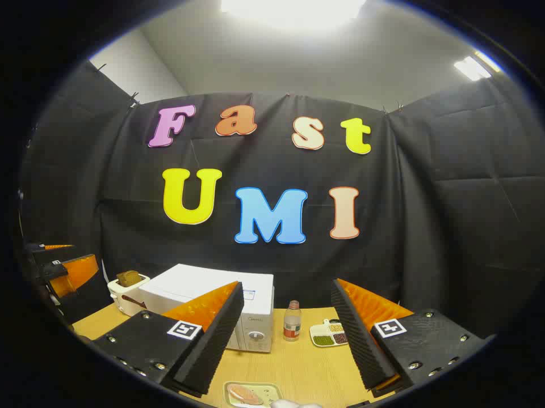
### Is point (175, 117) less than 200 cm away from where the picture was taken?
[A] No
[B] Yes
B

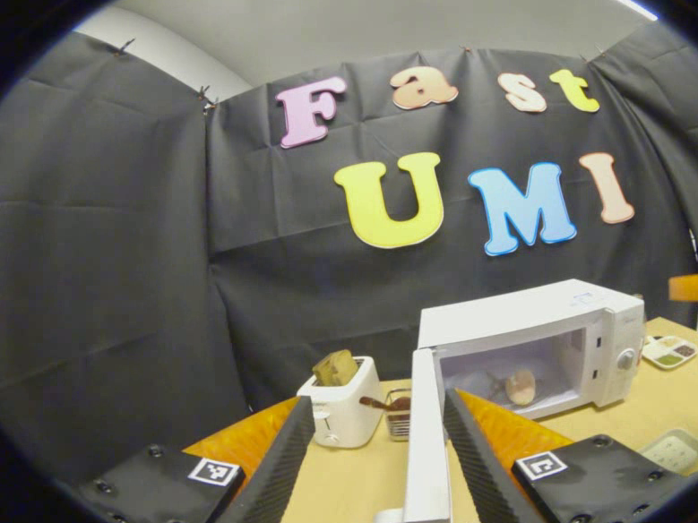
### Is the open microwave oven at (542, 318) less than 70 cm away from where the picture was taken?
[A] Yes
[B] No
A

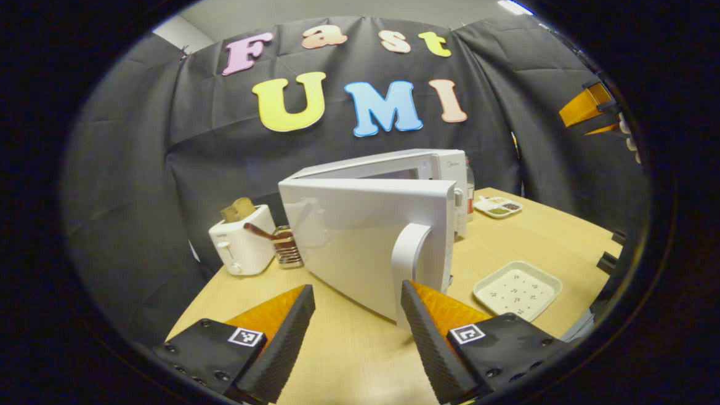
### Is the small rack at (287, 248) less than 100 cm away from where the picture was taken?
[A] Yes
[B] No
A

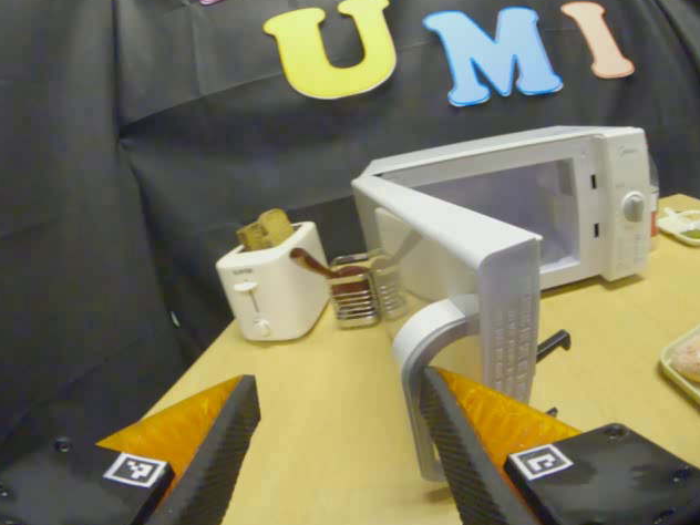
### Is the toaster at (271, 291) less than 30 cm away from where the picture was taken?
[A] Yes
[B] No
B

